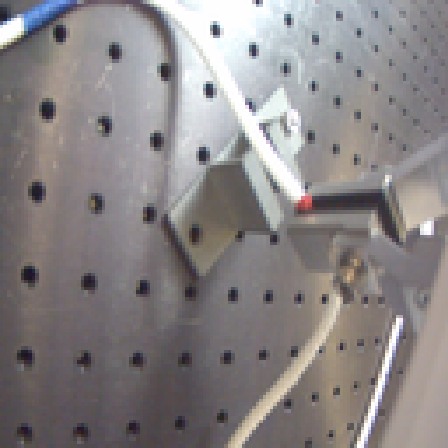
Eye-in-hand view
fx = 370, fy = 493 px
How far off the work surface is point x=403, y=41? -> 0.0 in.
